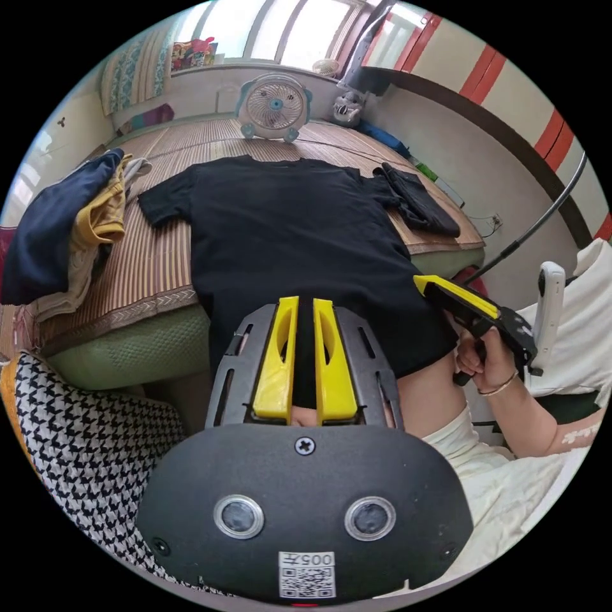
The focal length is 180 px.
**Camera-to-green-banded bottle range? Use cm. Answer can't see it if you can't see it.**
can't see it

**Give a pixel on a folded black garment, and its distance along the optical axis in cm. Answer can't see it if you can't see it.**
(421, 201), 56.9 centimetres

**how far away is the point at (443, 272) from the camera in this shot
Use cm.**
About 60.6 centimetres.

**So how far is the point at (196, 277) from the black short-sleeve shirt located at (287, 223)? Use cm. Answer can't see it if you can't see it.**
About 22.5 centimetres.

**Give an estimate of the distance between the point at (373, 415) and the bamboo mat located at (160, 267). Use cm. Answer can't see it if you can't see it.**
About 37.7 centimetres.

